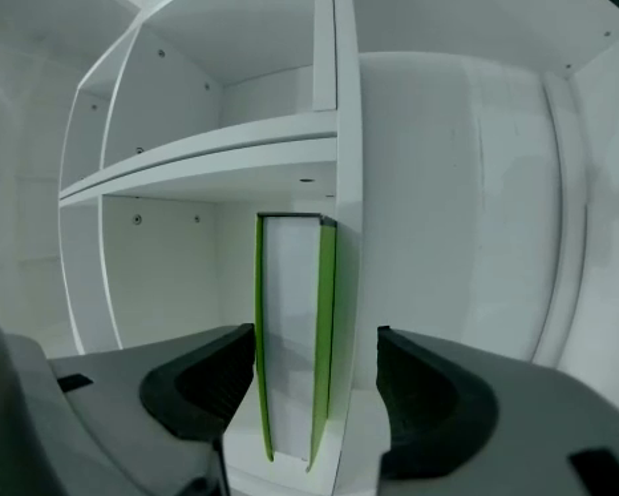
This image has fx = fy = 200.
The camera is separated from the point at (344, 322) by 4.7 in.
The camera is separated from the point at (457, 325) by 12.9 in.
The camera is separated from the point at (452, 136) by 10.8 in.
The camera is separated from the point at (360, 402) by 13.5 in.
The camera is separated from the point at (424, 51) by 9.5 in.
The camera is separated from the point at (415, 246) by 12.9 in.
